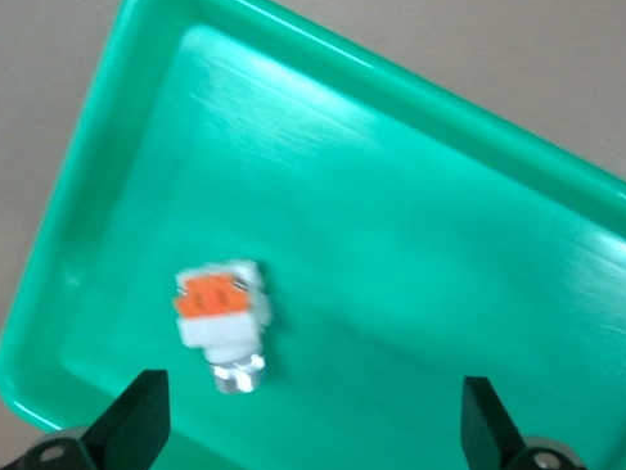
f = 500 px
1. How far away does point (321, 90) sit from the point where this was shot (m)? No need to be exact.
0.24 m
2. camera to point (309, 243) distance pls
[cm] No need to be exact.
26 cm
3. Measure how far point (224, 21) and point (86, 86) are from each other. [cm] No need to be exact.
8 cm
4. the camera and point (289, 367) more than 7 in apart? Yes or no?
Yes
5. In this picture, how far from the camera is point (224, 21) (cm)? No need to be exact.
23 cm
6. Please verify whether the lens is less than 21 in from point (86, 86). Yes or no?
Yes
